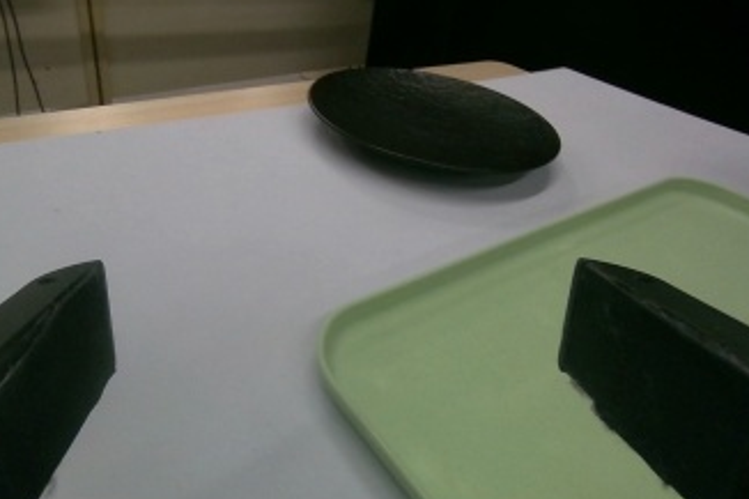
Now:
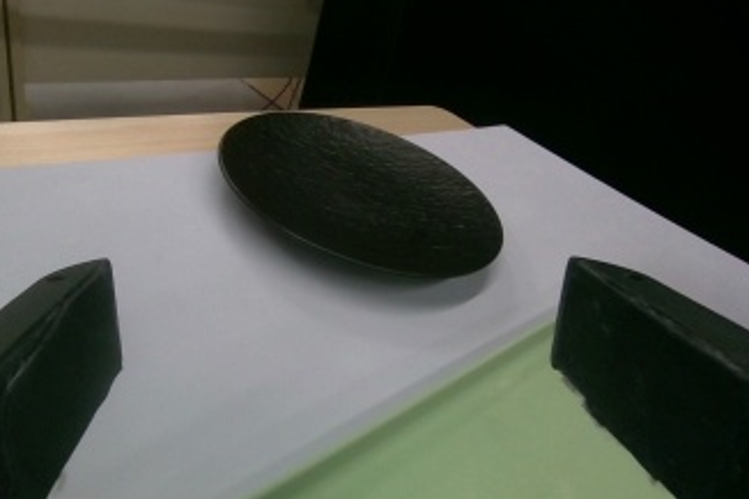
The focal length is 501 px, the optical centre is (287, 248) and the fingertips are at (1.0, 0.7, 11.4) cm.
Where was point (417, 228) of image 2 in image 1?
[481, 146]
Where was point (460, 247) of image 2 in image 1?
[520, 155]
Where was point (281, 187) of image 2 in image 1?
[362, 122]
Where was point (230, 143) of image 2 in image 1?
[316, 93]
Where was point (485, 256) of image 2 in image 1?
[544, 159]
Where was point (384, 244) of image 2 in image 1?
[454, 158]
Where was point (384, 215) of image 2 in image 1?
[452, 139]
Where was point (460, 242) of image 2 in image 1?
[520, 152]
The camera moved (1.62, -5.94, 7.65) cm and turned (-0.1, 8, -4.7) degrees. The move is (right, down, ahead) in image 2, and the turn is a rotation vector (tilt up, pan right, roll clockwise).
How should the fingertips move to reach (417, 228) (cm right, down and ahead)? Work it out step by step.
Same point in image 1: (481, 146)
Lens distortion: small
Without the rotation = (481, 146) rotated by (0.1, -8, 4.7) degrees = (412, 162)
Shift in y = 162 - 228 = -66 px
Pixels from centre = 162 - 248 = -86 px
Depth = (focal length × move down - pixels from centre × move ahead) / shift = (501 × (-5.94) - (-86) × 7.65) / (-66) = (-2975.94 - (-657.9)) / (-66) = -2318.04 / (-66) = 35.1 cm
Right of the camera = (x - centre x) × depth / focal length = (417 - 287) × 35.1 / 501 = 9.1 cm
Down from the camera = (y - centre y) × depth / focal length = (228 - 248) × 35.1 / 501 = -1.4 cm
Offset = (right, down, depth) - fingertips = (9.1, -1.4, 35.1) - (1.0, 0.7, 11.4) = (8.1, -2.1, 23.7) cm
Between the fingers? no
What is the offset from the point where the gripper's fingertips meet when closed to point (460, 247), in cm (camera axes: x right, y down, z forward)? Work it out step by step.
Same point in image 1: (520, 155)
Lens distortion: small
Without the rotation = (520, 155) rotated by (0.1, -8, 4.7) degrees = (446, 175)
Shift in y = 175 - 247 = -72 px
Pixels from centre = 175 - 248 = -73 px
Depth = (focal length × move down - pixels from centre × move ahead) / shift = (501 × (-5.94) - (-73) × 7.65) / (-72) = (-2975.94 - (-558.45)) / (-72) = -2417.49 / (-72) = 33.6 cm
Right of the camera = (x - centre x) × depth / focal length = (460 - 287) × 33.6 / 501 = 11.6 cm
Down from the camera = (y - centre y) × depth / focal length = (247 - 248) × 33.6 / 501 = -0.1 cm
Offset = (right, down, depth) - fingertips = (11.6, -0.1, 33.6) - (1.0, 0.7, 11.4) = (10.6, -0.8, 22.2) cm
Between the fingers? no
